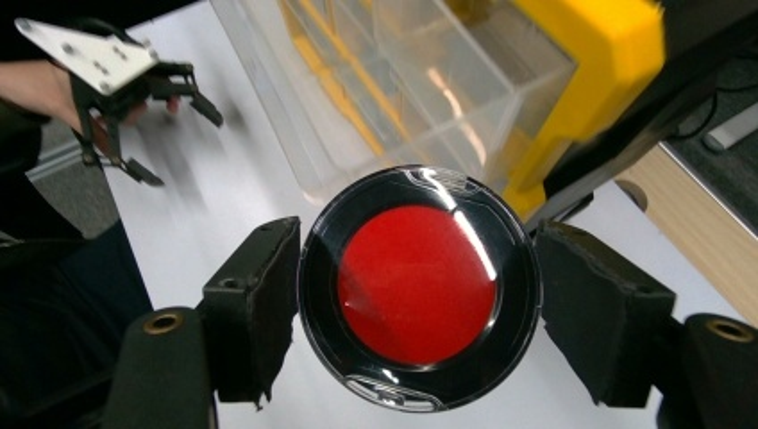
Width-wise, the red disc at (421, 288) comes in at 3.1 cm.
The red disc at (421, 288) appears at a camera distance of 8.2 cm.
